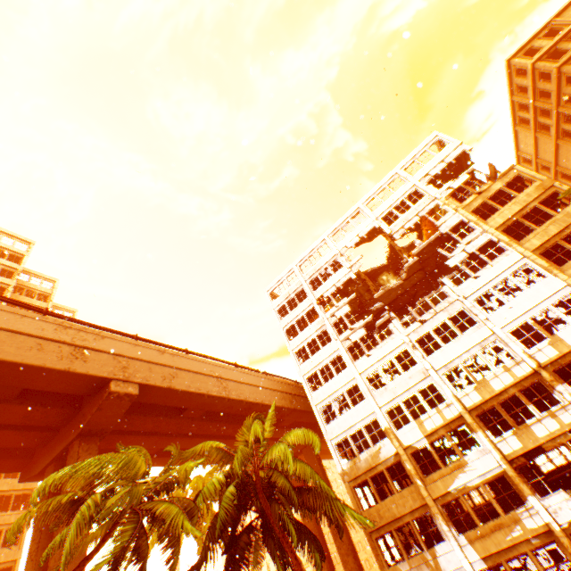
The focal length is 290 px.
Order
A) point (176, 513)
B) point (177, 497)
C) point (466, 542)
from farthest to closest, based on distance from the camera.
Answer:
point (466, 542) → point (177, 497) → point (176, 513)

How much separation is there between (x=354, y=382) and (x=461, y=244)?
1422 centimetres

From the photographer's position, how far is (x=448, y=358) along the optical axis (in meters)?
20.2

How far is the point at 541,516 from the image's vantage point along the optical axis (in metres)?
14.7

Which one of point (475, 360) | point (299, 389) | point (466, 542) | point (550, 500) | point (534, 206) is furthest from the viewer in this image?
point (299, 389)

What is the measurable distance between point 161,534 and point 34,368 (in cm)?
1008

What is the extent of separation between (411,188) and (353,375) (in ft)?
61.6

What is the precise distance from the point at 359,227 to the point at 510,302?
15100 millimetres

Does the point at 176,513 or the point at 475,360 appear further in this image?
the point at 475,360

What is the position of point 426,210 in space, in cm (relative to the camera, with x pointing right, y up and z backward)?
(1294, 690, -2612)

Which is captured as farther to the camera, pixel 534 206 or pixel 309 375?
pixel 309 375

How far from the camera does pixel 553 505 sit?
578 inches

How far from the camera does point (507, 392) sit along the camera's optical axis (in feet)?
57.9

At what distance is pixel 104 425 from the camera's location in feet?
56.2

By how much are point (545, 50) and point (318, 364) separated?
4139cm

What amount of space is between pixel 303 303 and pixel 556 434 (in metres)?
20.8

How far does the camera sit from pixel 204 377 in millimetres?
21812

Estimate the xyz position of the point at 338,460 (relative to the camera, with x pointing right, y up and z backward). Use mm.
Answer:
(4123, -13615, -22172)

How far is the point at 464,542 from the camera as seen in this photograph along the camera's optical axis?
16.2 m

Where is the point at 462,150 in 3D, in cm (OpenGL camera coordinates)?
(1635, 1248, -2636)

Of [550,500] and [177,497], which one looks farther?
[550,500]

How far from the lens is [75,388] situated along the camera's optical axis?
16109 millimetres

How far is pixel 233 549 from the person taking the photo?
43.1ft
